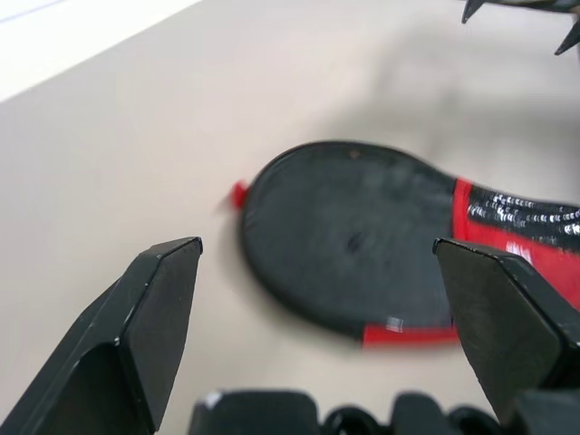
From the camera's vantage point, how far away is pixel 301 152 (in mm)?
245

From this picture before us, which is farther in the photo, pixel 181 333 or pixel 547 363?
pixel 181 333

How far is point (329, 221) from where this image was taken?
8.22 inches

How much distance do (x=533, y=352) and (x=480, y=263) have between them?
0.075 ft

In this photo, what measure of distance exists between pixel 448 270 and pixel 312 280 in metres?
0.09

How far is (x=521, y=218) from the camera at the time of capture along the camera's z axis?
220mm

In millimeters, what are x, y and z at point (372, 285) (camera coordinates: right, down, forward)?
(42, 34, 183)

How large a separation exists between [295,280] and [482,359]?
11.1cm

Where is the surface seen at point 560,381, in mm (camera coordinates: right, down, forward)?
(46, 28, 60)

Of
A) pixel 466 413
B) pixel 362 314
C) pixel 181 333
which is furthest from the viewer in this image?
pixel 362 314

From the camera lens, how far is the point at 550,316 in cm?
6.2

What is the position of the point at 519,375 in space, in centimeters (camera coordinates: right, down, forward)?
(4.4, 3.0, 6.7)

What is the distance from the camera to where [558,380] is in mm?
60

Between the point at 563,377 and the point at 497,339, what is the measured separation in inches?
0.56

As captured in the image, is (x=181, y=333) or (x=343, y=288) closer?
(x=181, y=333)

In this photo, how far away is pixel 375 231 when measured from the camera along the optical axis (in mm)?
207

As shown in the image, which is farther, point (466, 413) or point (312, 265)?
point (312, 265)

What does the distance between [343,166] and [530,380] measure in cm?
18.7

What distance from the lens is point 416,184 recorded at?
0.765ft

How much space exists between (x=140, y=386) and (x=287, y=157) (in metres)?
0.19

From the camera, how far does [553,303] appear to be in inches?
2.57

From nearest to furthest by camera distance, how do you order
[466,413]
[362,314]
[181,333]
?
[466,413] → [181,333] → [362,314]

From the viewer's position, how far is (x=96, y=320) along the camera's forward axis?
62 millimetres
